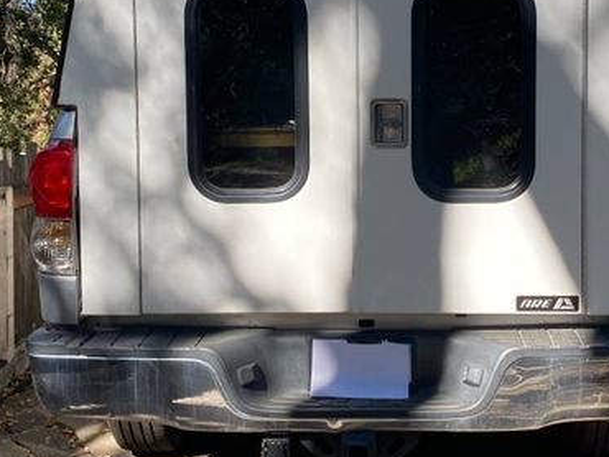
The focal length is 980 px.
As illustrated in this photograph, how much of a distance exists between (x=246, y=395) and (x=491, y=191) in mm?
1001

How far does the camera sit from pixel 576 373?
2.98m

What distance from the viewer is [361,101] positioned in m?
3.08

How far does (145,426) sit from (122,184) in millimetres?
1217

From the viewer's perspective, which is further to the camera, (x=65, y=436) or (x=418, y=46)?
(x=65, y=436)

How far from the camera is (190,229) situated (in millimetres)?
3178

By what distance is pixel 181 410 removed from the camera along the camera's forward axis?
313 cm

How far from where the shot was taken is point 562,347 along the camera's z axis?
2.98 meters

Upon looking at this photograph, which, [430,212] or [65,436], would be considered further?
[65,436]

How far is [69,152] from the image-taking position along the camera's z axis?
10.5 feet

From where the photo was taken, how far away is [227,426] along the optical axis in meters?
3.12

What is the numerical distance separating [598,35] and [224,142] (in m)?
1.24

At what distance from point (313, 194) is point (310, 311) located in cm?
37

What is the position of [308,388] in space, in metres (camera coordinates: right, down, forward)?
(0.02, 0.50, 3.14)

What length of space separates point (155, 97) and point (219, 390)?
3.09 ft

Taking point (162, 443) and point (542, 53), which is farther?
point (162, 443)

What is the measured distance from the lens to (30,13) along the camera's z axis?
65.3 feet

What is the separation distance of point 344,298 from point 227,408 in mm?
492

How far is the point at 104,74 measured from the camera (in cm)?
316

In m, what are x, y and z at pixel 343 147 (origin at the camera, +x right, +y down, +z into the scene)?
(0.12, -0.26, 3.09)

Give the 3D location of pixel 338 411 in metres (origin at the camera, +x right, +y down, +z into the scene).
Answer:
(0.11, 0.56, 3.07)
